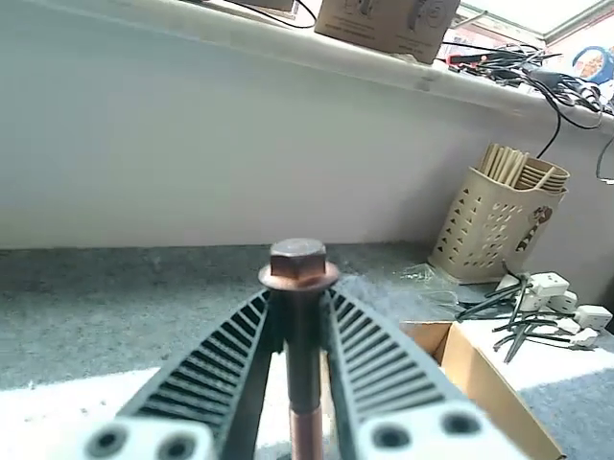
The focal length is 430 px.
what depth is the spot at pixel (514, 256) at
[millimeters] 666 mm
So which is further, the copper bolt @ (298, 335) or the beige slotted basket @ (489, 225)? the beige slotted basket
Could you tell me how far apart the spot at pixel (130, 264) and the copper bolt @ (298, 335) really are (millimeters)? 402 mm
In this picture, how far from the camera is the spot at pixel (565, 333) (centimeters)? 58.6 cm
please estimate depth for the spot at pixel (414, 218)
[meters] 0.687 m
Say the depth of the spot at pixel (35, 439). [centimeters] 28.0 cm
